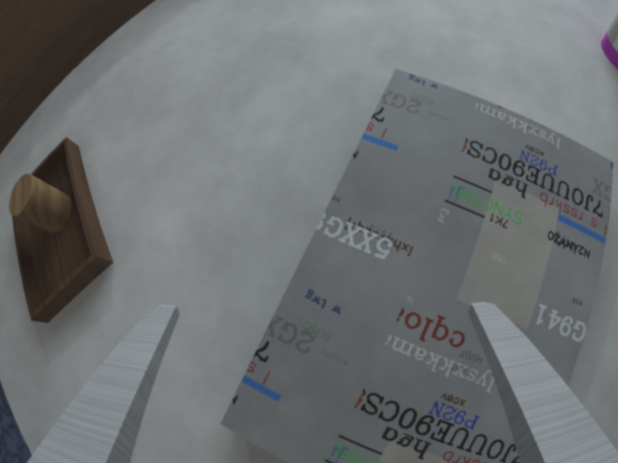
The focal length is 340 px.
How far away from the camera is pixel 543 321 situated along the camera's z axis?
0.445ft

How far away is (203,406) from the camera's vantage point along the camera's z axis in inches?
6.86

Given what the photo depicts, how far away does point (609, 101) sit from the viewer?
0.591 ft

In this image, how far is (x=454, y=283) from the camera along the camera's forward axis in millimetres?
150

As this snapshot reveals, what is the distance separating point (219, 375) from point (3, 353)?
9.28 inches

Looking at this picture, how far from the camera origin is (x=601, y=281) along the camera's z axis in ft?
0.497

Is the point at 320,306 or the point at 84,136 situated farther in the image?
the point at 84,136

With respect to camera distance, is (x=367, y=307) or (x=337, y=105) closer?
(x=367, y=307)

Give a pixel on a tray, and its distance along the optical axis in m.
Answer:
(63,245), 0.222 m

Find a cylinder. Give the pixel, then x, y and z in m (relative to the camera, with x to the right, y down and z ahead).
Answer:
(40,204), at (-0.200, -0.019, 0.198)

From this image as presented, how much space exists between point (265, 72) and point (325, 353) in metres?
0.198

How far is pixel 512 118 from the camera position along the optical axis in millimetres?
168

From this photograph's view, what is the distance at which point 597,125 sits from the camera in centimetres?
17.7

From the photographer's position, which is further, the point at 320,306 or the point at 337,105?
the point at 337,105

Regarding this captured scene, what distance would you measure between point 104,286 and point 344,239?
17.0cm

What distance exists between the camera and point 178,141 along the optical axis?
23.0 centimetres

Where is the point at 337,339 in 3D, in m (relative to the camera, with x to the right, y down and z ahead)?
(0.013, 0.050, 0.152)

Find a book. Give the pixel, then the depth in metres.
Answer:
(405, 284), 0.154 metres

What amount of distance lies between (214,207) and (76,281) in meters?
0.115

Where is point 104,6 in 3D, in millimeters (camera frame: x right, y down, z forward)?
(-279, -299, 330)
